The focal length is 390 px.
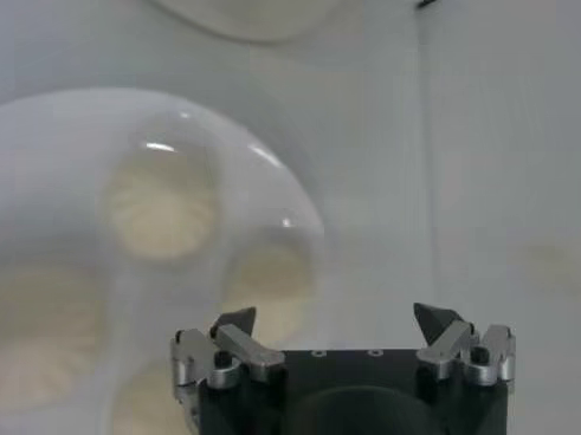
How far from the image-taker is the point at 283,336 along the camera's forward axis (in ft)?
1.122

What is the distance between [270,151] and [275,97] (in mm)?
71

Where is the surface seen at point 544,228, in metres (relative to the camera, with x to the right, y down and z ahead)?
(0.257, 0.011, 0.372)

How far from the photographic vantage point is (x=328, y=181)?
0.395m

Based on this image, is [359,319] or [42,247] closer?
[42,247]

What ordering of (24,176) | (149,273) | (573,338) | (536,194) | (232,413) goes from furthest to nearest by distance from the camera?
(536,194)
(573,338)
(149,273)
(24,176)
(232,413)

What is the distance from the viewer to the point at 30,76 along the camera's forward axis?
0.921 feet

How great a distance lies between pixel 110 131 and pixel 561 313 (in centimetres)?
42.1

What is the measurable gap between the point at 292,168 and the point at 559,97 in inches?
10.96

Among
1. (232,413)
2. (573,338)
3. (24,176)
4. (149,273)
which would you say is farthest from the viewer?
(573,338)

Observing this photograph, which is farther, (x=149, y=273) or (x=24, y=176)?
(x=149, y=273)

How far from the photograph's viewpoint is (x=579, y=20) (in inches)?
14.39

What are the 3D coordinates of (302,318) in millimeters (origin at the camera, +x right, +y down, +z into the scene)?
(11, 92, 352)

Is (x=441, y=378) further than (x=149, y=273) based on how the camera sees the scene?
No

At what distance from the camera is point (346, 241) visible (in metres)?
0.395

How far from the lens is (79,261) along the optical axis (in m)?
0.276

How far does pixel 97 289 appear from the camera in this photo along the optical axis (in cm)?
28.0

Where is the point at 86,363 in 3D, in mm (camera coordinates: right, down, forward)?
(-137, 99, 271)

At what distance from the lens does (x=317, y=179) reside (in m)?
0.390

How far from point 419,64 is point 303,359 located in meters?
0.449

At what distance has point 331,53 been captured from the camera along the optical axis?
1.380 ft

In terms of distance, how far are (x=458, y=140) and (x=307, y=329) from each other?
29.8 cm

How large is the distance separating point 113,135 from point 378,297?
28.9cm
